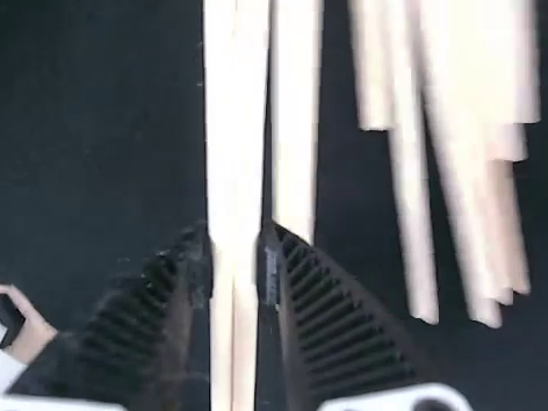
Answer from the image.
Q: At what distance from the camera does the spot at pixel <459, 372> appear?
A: About 22.5 cm
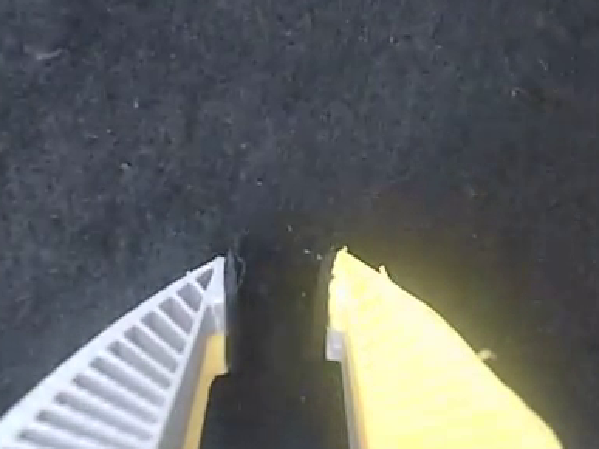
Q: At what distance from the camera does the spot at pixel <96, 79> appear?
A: About 11.9 cm
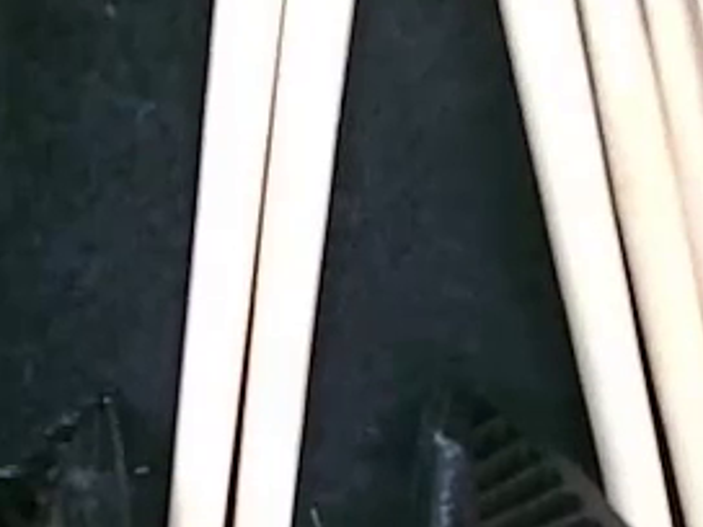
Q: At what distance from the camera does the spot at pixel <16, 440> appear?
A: About 11.6 cm
